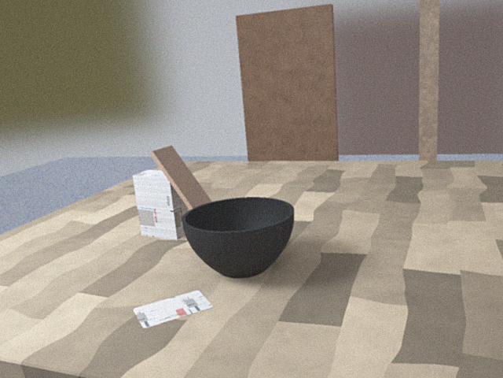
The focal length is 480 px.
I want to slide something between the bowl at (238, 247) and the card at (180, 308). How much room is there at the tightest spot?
3.6 cm
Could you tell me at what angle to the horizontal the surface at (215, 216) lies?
76 deg
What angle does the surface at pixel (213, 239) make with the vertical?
5 deg
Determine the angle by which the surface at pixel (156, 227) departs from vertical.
0 deg
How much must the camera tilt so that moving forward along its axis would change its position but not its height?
15 deg
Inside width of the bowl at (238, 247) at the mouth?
14.6 cm
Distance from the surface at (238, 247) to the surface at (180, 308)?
10.2 cm
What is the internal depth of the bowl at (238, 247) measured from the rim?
8.0 cm
